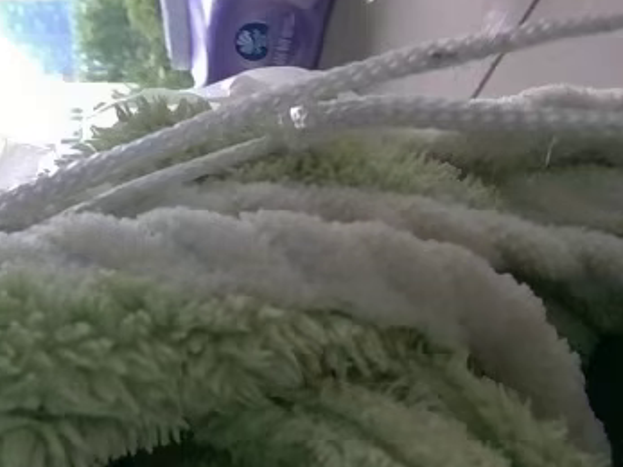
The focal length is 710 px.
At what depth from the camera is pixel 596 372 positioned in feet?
0.281

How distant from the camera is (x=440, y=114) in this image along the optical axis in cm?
8.0

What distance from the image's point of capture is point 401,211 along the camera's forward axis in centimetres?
7.8

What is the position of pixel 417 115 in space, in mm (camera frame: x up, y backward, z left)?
(13, -79, -11)

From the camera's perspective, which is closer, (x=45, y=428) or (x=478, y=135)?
(x=45, y=428)

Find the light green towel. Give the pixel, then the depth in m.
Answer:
(311, 457), 0.060 m

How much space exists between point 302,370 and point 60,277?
0.89 inches

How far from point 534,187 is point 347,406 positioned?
0.138 ft

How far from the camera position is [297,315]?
0.211 feet

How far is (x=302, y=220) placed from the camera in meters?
0.070

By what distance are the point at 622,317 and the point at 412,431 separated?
36mm

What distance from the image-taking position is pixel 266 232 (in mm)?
68

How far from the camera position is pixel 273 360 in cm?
6.1

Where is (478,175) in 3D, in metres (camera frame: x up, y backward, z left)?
(0.007, -0.088, -0.020)

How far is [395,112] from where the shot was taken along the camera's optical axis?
78 mm

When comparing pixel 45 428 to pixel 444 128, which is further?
pixel 444 128
